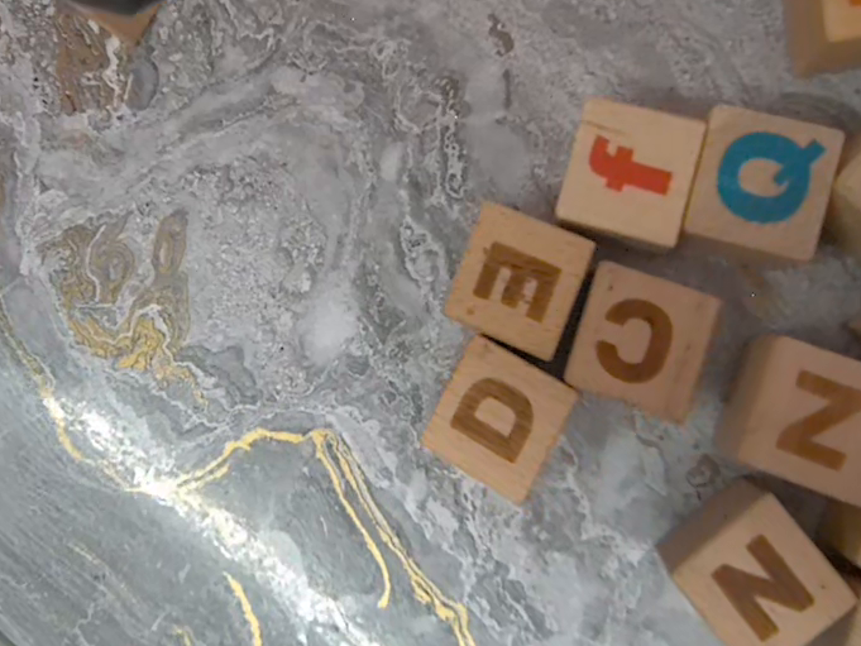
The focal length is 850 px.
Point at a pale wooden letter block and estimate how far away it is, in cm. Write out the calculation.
Pixel: (768, 593)
Opposite edges: (704, 618), (805, 534)
Size in the image = √((805 - 704)² + (618 - 534)²) = 131 px
Actual size ≈ 2.9 cm
Depth = focal length × actual size / size in the image = 850 × 2.9 / 131 = 18.8 cm
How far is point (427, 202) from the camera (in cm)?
24.8
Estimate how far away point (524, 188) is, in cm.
24.2
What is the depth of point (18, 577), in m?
0.269
